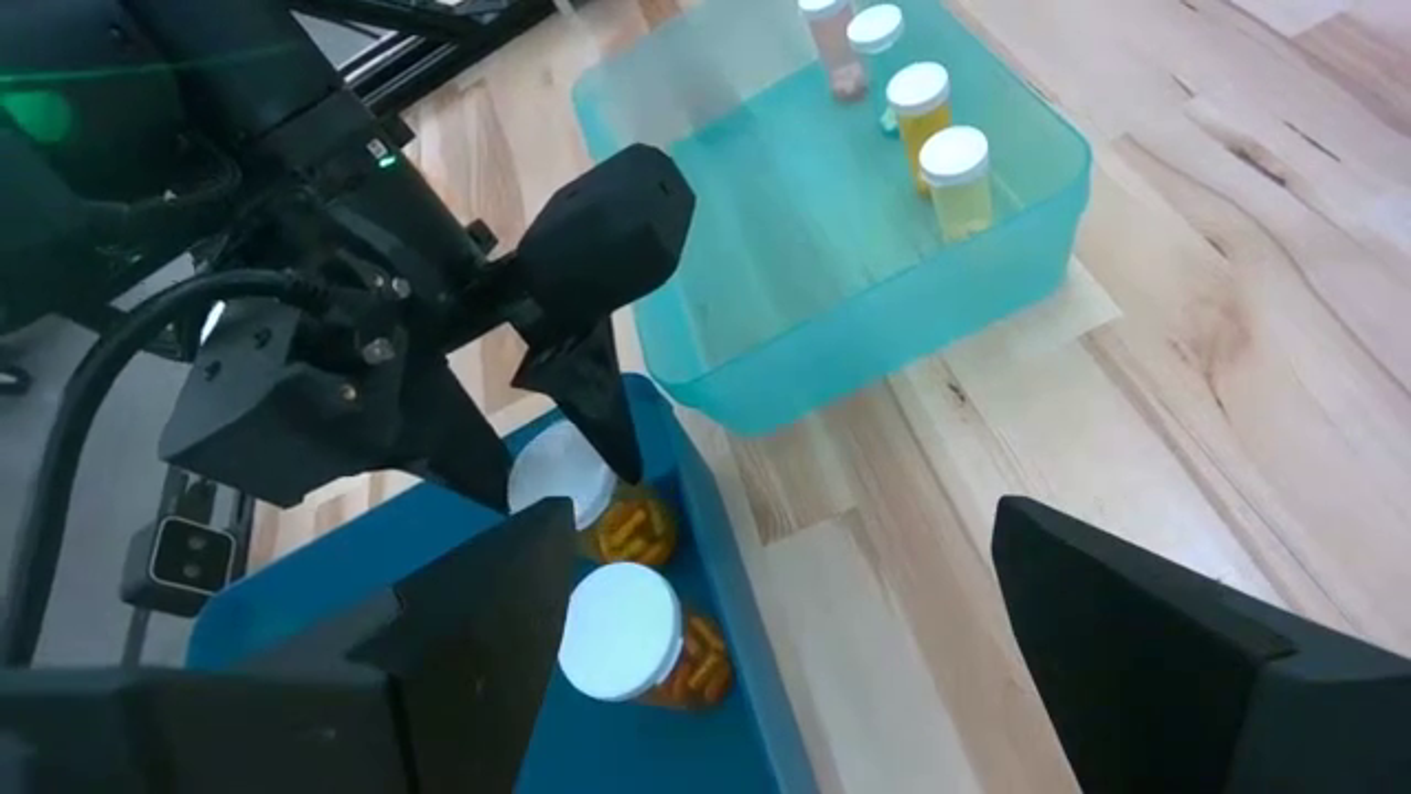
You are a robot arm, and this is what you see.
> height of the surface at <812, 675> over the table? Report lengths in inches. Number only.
0.0
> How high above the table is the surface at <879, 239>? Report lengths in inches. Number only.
0.0
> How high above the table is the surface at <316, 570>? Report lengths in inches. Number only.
2.1
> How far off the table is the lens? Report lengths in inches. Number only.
11.1
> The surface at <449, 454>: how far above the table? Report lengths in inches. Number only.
4.2
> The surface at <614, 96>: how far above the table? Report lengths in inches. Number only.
2.0
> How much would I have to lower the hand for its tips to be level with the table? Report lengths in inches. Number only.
7.2
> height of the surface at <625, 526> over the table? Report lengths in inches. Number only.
1.5
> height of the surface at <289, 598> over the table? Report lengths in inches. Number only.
1.8
